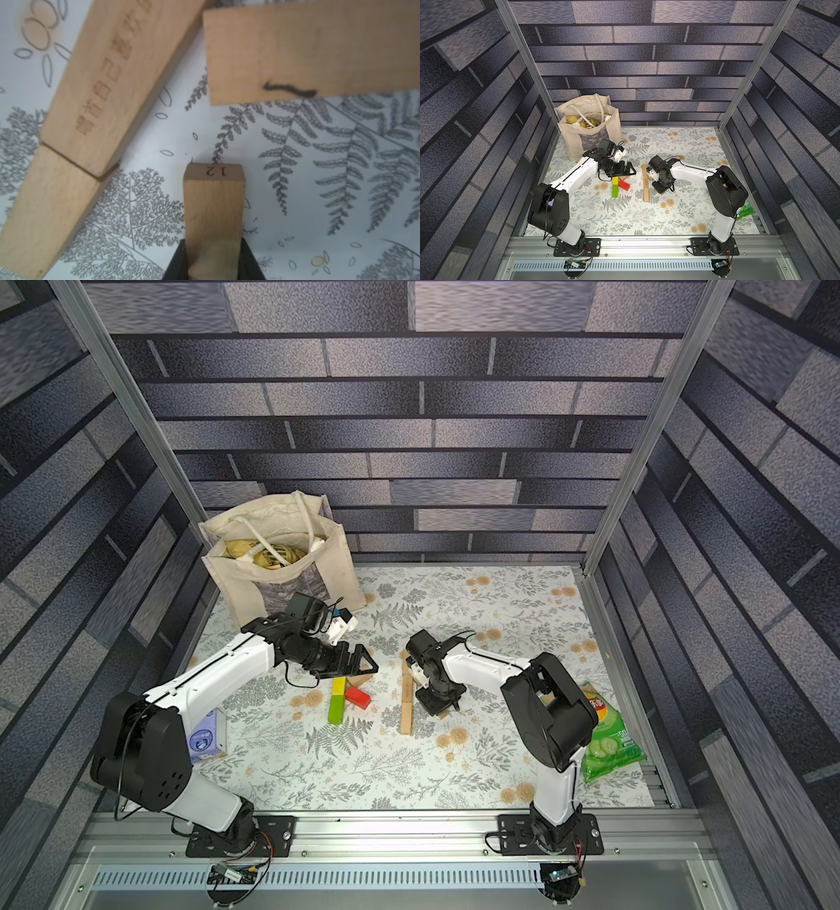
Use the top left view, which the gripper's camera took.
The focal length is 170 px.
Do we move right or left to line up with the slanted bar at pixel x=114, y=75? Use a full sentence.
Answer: With the gripper as reference, the slanted bar at pixel x=114, y=75 sits to the left.
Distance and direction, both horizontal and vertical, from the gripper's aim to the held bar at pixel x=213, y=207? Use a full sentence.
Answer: Getting the TCP in line with the held bar at pixel x=213, y=207 takes 1 millimetre to the right and 36 millimetres up.
